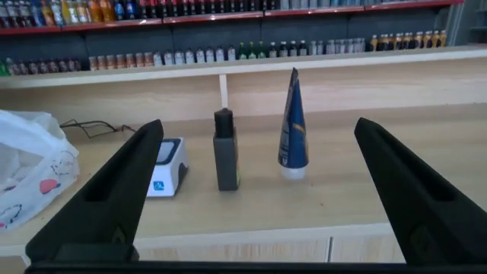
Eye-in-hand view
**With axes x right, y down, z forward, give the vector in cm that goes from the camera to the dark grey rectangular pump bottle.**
(-2.7, 2.9, 39.9)

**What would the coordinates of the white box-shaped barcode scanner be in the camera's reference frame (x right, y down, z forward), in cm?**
(-11.9, 4.6, 41.6)

